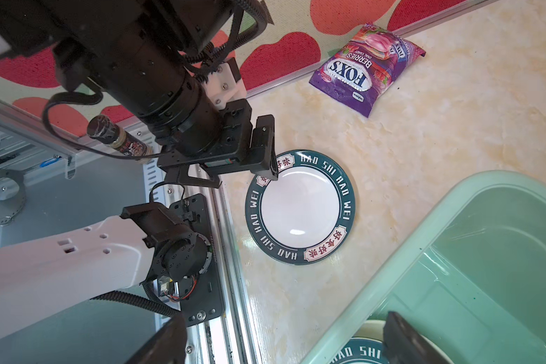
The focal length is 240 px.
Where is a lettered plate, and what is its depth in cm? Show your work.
Location: (300, 210)
Endpoints: (259, 246), (343, 170)
Size in the image = sqrt((343 - 259)**2 + (246 - 170)**2) = 113 px
Real size ~ 18.3 cm
Distance from the camera = focal length * real size / size in the image = 240 * 18.3 / 113 = 38.9 cm
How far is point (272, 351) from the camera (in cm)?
34.8
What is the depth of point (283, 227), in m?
0.394
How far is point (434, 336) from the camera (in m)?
0.319
